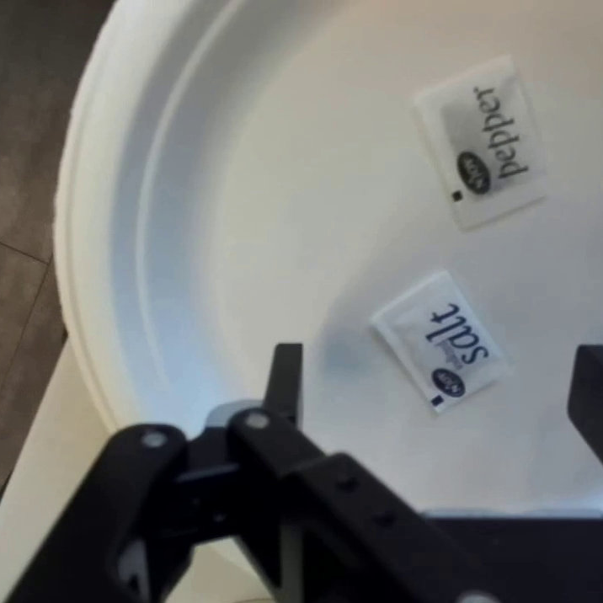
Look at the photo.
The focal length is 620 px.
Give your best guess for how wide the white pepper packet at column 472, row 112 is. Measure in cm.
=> My estimate is 2.8 centimetres.
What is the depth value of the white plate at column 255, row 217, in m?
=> 0.166 metres or so.
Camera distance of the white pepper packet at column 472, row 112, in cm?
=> 16.0 centimetres, roughly.
